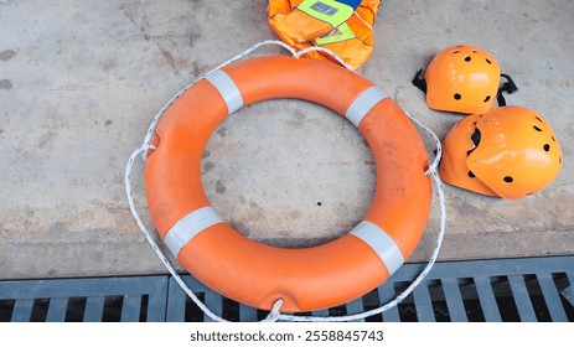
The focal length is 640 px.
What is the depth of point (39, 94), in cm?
191.6
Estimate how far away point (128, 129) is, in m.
1.869
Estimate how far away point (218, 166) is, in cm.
182.6
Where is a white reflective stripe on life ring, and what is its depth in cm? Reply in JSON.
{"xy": [190, 228], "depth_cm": 157.8}
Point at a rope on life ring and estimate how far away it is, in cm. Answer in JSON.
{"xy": [270, 263], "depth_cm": 155.5}
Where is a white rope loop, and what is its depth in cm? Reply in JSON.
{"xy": [278, 303], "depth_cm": 153.4}
